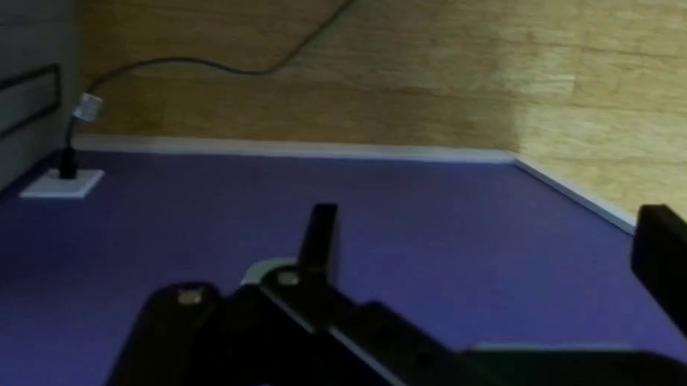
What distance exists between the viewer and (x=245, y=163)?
3.505 feet

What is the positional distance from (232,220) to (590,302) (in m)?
0.47

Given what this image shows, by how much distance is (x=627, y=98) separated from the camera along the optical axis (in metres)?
1.29

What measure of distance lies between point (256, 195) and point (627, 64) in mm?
956

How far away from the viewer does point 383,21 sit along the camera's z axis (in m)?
1.15

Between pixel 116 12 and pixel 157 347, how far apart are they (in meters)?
1.12

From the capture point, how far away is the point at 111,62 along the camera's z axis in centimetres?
110.3

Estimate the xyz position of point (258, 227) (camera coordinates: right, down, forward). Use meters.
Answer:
(-0.115, 0.046, 0.761)

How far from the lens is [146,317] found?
0.352 ft

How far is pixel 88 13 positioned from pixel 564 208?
95.1 cm

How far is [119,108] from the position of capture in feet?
3.72

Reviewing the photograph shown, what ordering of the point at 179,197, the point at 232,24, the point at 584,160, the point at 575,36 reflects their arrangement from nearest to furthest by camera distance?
the point at 179,197, the point at 232,24, the point at 575,36, the point at 584,160

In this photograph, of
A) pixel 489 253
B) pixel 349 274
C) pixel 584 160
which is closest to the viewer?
pixel 349 274

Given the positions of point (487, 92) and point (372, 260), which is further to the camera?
point (487, 92)

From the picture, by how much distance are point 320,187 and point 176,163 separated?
0.29 meters

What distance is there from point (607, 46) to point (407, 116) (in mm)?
509

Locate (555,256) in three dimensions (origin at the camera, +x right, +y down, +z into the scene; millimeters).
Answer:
(282, 85, 714)

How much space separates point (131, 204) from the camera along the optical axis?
0.81 meters

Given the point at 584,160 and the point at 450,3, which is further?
the point at 584,160

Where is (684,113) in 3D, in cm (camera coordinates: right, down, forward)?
(86.7, -20.1, 132.7)

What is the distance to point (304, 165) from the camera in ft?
3.54

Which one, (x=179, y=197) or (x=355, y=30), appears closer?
(x=179, y=197)

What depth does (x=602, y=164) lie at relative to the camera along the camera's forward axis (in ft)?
4.39
